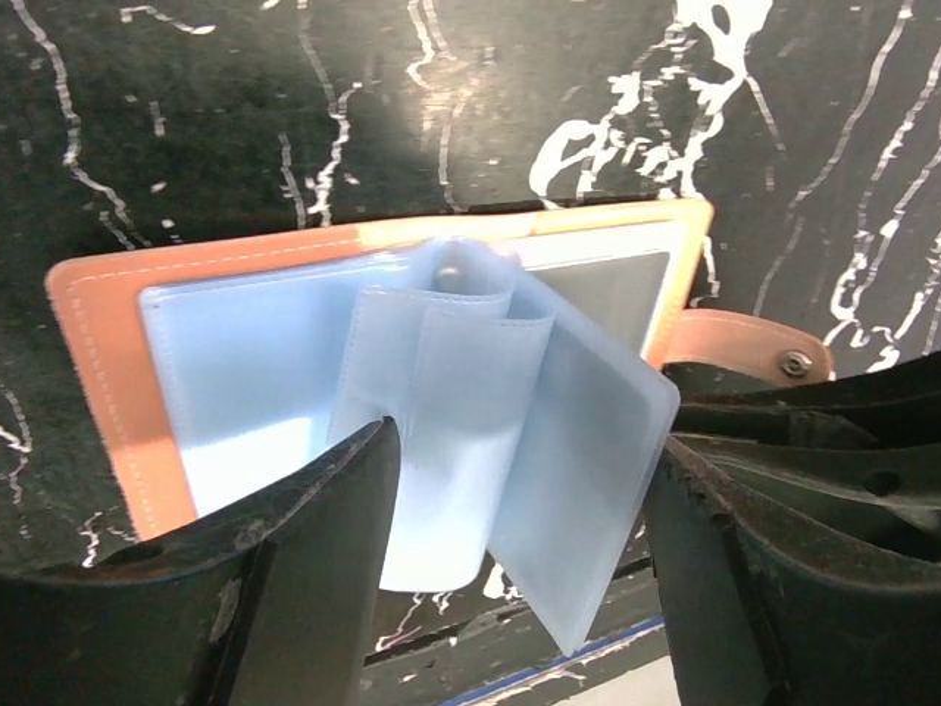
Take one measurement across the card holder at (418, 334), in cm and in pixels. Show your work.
Actual span: about 10.5 cm
Edges: (139, 297), (640, 499)
Span in pixels = sqrt((640 - 139)^2 + (499 - 297)^2) = 540 px
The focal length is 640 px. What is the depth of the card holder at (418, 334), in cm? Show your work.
Depth = focal length * actual span / span in pixels = 640 * 10.5 / 540 = 12.4 cm
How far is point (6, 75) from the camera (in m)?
0.100
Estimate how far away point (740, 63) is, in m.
0.161
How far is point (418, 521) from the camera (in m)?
0.164
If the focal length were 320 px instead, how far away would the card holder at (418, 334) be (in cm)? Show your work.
Depth = focal length * actual span / span in pixels = 320 * 10.5 / 540 = 6.2 cm
